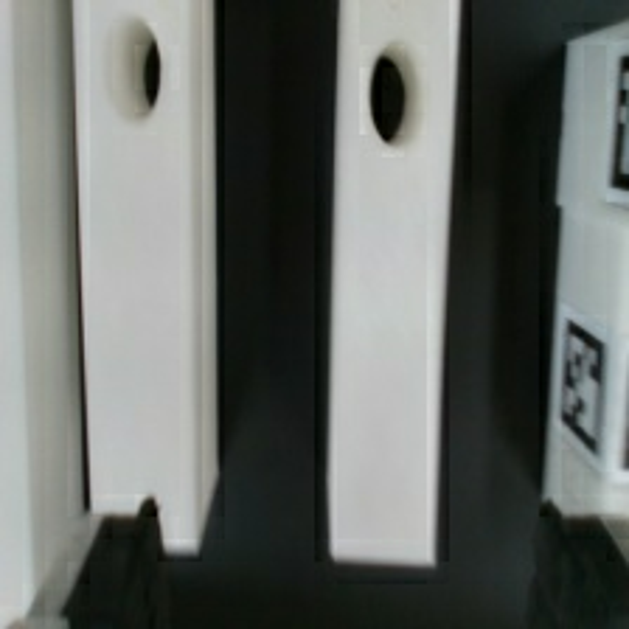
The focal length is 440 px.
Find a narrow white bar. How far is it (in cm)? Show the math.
Position in the image: (391, 200)
Edge pixels: (331, 278), (444, 283)
Size in pixels = sqrt((444 - 331)^2 + (283 - 278)^2) = 113 px
Actual size ≈ 3.1 cm
Depth = focal length * actual size / size in pixels = 440 * 3.1 / 113 = 12.1 cm
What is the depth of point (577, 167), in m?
0.14
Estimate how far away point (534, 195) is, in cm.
15.1
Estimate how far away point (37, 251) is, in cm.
13.9
